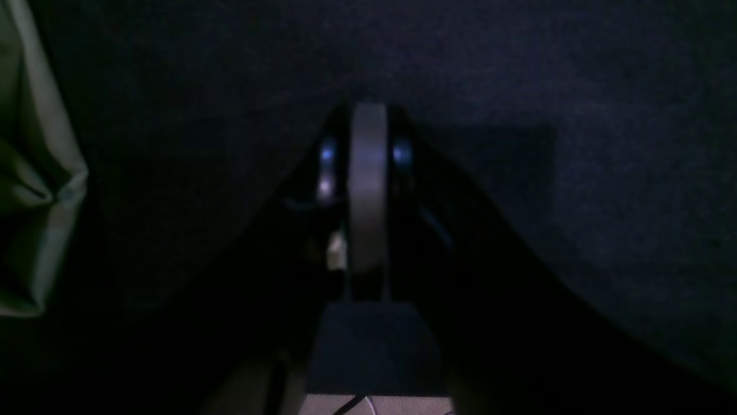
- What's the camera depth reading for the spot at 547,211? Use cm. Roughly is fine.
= 16
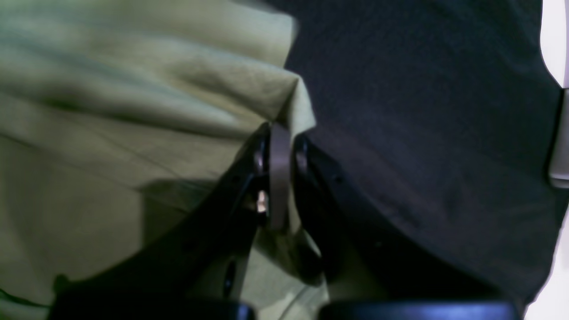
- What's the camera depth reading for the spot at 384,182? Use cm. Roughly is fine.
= 19
